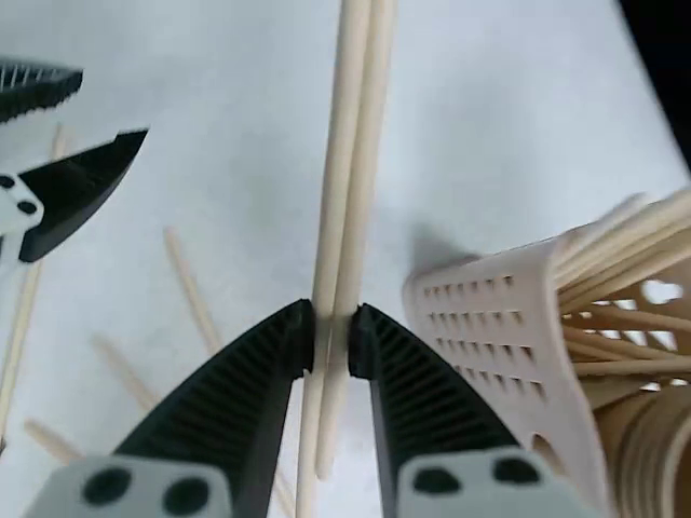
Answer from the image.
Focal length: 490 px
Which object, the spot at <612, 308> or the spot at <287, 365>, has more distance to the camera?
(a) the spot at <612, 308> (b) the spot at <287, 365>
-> (a) the spot at <612, 308>
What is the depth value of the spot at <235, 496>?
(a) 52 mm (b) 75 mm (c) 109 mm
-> (b) 75 mm
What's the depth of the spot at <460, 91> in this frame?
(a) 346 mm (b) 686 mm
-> (a) 346 mm
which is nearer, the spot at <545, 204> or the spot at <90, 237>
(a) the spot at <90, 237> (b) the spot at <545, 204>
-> (a) the spot at <90, 237>
